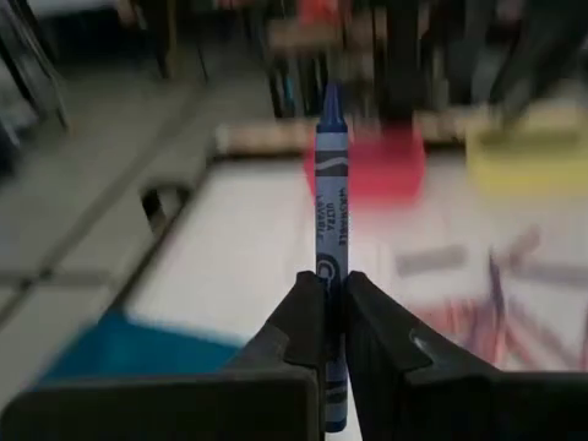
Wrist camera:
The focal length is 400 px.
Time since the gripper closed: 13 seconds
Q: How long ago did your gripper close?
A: My gripper closed 13 seconds ago.
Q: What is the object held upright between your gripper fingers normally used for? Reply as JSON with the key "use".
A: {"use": "drawing and coloring"}
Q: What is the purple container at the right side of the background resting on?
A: The container at the right is yellow, not purple, and it rests on the white tabletop.
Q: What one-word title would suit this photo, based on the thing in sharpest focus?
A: Crayon
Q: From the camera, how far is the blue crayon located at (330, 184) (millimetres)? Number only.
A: 96
